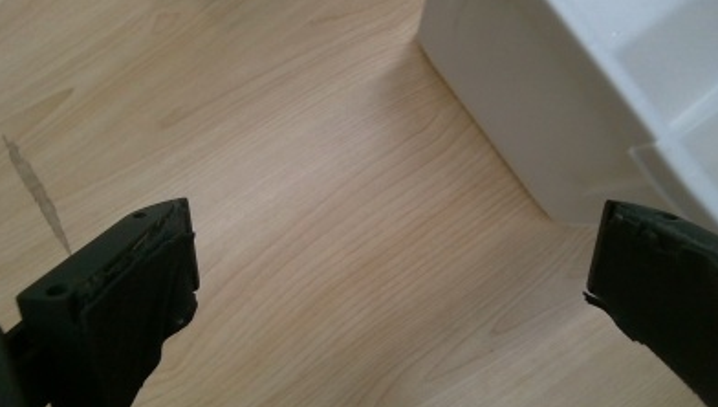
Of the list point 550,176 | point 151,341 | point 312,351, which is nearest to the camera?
point 151,341

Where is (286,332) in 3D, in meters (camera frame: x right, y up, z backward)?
(-0.044, -0.079, -0.241)

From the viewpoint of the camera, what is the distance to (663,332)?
2.93 inches

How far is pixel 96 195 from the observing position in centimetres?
24.7

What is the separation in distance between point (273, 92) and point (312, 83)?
25 mm

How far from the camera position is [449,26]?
204 millimetres

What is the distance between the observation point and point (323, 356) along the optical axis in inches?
9.45

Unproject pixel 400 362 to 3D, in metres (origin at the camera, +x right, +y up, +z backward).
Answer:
(0.025, -0.096, -0.240)

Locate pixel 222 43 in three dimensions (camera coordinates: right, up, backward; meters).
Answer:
(-0.088, 0.103, -0.254)

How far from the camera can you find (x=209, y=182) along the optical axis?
247mm

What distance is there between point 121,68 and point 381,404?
10.50 inches

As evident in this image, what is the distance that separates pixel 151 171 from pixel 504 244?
0.225m

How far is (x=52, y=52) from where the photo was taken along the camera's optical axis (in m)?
0.253

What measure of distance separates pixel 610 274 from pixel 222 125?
226 millimetres

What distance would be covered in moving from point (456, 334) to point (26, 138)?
29.8 centimetres

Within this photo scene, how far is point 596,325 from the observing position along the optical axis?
243 millimetres

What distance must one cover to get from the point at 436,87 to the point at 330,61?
0.069 meters

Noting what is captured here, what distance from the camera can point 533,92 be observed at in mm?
172

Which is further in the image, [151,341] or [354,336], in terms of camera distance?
[354,336]

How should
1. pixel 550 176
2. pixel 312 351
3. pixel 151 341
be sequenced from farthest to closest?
pixel 312 351, pixel 550 176, pixel 151 341

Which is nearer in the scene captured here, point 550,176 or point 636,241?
point 636,241

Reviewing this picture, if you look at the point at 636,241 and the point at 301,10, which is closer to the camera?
the point at 636,241

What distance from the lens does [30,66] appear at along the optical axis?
25.2 cm
